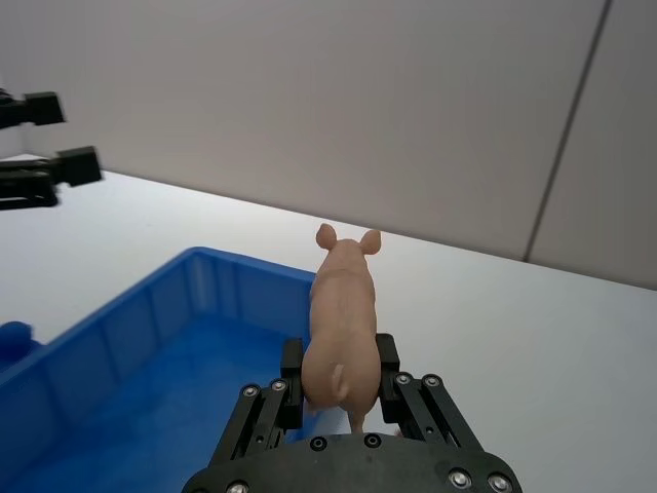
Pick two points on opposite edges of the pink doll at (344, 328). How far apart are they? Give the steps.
Real size ≈ 2.5 cm
Opposite edges: (310, 325), (376, 332)
Size in the image = √((376 − 310)² + (332 − 325)²) = 66 px
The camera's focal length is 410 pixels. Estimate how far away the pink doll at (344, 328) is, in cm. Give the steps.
Distance = focal length × real size / size in the image = 410 × 2.5 / 66 = 15.5 cm
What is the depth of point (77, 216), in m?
0.580
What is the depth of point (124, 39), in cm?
59.1
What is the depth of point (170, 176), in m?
0.688
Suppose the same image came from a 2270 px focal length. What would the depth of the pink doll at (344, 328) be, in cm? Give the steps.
Distance = focal length × real size / size in the image = 2270 × 2.5 / 66 = 86.0 cm
